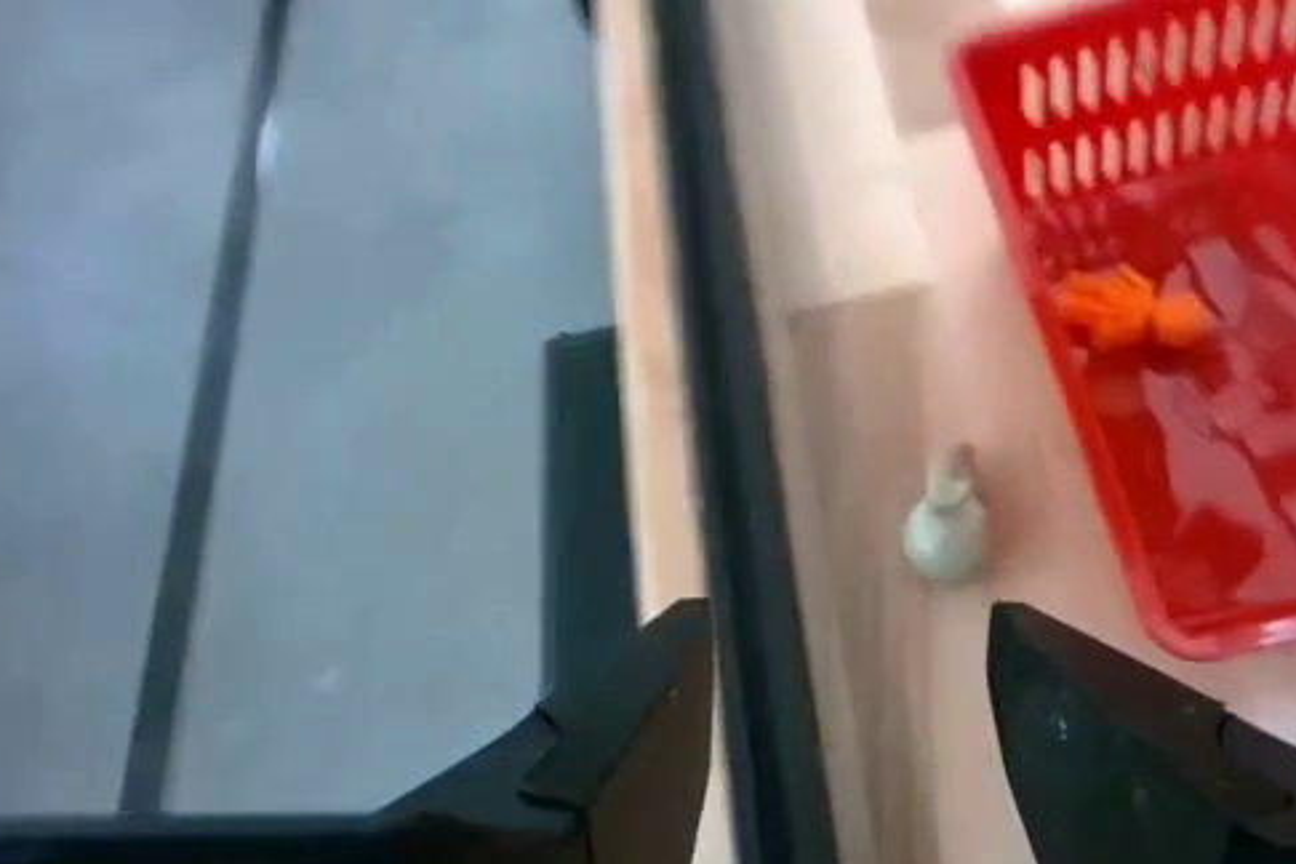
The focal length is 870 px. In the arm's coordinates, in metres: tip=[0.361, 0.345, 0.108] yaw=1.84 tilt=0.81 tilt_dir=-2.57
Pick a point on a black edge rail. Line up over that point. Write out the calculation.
Black edge rail: pixel (782, 817)
Going straight down, the gripper lands at: (953, 743)
Error right in the picture ~ -0.037 m
Error up in the picture ~ -0.017 m
Picture right, in the arm's axes = (cos(yaw), sin(yaw)) = (cos(1.84), sin(1.84)) = (-0.266, 0.964)
Picture up, in the arm's axes = (-sin(yaw), cos(yaw)) = (-0.964, -0.266)
Move = error right * picture right + error up * picture up = -0.037 * (-0.266, 0.964) + (-0.017) * (-0.964, -0.266) = (0.026, -0.031) m
New position = tip + move = (0.361, 0.345) + (0.026, -0.031) = (0.387, 0.314) m
Distance to move = sqrt(0.026**2 + (-0.031)**2) = 0.040 m
Lined up before the move (within 0.02 m)? 0.040 >= 0.02, so no
